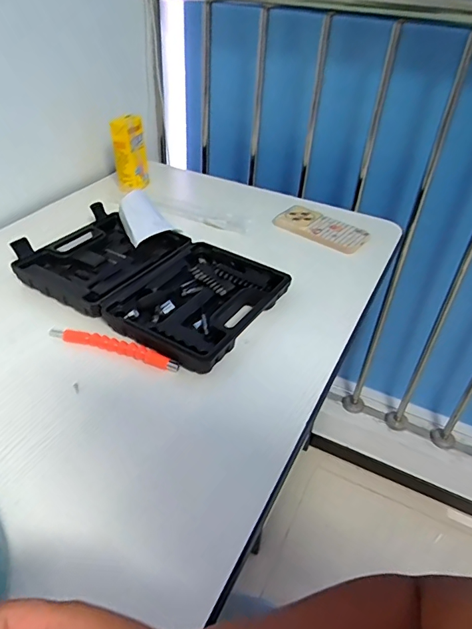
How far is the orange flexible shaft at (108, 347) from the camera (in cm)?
53.0
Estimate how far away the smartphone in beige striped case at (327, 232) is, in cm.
77.8
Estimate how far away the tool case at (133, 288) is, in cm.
62.6
